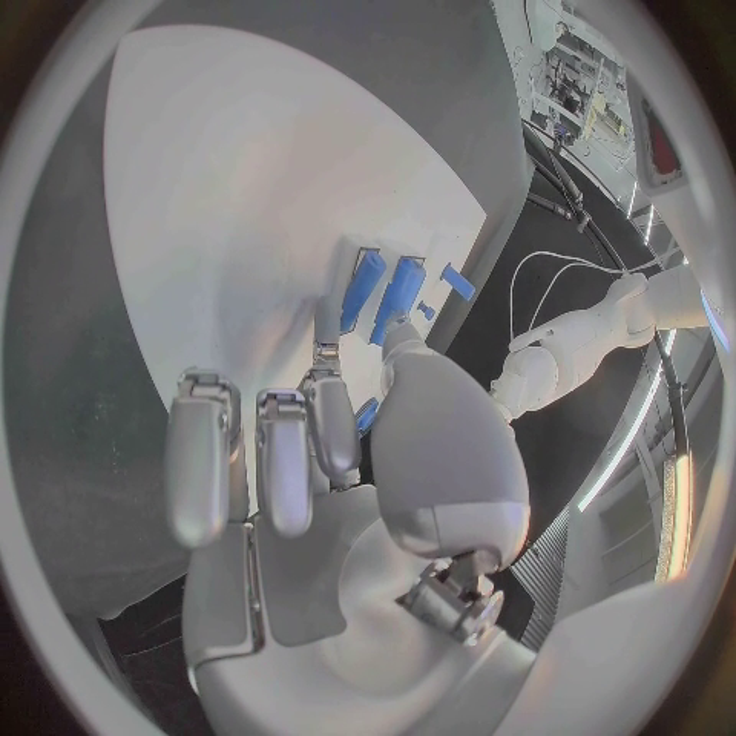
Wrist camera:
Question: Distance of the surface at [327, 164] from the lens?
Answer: Roughly 7.9 cm.

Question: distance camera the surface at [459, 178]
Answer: Roughly 15.6 cm from the viewpoint.

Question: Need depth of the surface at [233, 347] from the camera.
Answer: I'd estimate 10.1 cm.

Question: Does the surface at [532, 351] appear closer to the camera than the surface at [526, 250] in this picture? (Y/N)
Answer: Y.

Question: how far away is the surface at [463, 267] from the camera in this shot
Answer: That's 31.6 cm.

